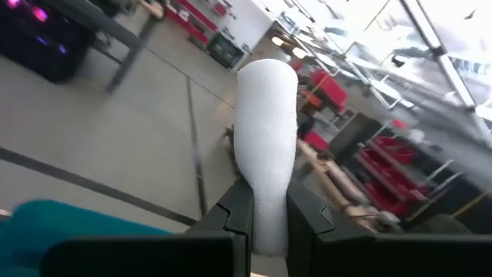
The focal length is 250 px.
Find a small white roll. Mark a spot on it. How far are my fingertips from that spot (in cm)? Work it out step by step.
Where the fingertips would meet: pixel (268, 183), depth: about 10.9 cm
Small white roll: pixel (265, 125), depth: about 9.5 cm
Ahead = object depth - fingertip depth = 9.5 - 10.9 = -1.4 cm
Right of the fingertips: about -0.2 cm
Down from the fingertips: about -2.4 cm
Straight-line distance = sqrt(ahead^2 + right^2 + down^2) = sqrt((-1.4)^2 + (-0.2)^2 + (-2.4)^2) = 2.8 cm
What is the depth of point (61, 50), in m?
1.753
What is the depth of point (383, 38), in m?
4.168
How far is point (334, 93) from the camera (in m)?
2.368
